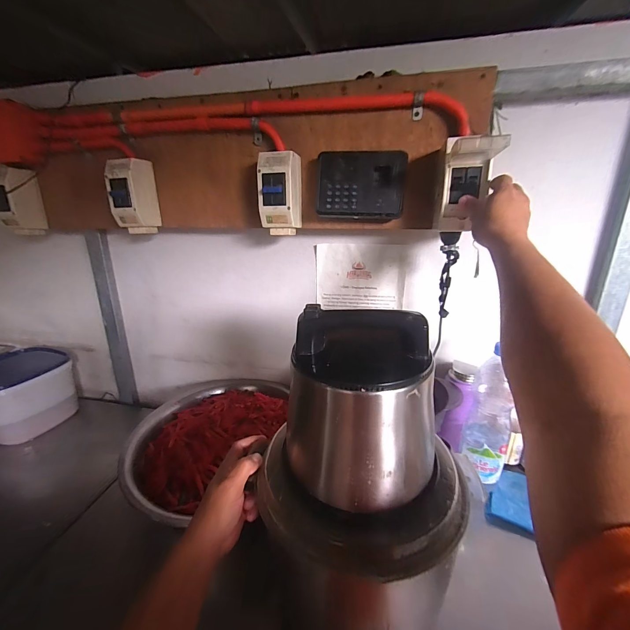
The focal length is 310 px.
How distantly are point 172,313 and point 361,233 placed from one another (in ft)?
1.87

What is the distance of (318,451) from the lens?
34.2 centimetres

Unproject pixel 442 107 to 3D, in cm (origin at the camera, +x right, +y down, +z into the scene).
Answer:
(22.4, -36.6, 54.0)

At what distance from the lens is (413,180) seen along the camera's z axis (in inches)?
23.39

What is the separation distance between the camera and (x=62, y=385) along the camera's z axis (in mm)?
873

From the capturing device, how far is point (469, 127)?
1.742ft

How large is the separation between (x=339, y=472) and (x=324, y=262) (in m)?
0.49

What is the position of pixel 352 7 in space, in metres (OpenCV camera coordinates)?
(0.201, -1.644, 1.635)

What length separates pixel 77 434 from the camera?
945 mm

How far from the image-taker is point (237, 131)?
0.63 m

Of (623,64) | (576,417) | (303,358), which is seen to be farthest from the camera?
(623,64)

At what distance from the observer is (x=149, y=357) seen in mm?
934

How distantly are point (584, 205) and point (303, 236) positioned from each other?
0.58 metres

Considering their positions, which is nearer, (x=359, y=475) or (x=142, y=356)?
(x=359, y=475)

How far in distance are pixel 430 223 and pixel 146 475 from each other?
29.36 inches

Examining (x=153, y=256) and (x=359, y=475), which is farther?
(x=153, y=256)

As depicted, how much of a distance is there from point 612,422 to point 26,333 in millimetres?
1467

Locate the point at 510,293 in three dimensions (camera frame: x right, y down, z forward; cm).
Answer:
(22.8, -2.5, 35.6)

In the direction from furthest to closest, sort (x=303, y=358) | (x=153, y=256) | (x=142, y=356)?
(x=142, y=356)
(x=153, y=256)
(x=303, y=358)

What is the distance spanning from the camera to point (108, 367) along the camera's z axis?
3.366ft

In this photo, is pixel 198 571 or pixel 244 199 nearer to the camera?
pixel 198 571

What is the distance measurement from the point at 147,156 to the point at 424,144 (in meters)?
0.60

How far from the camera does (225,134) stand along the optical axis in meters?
0.64
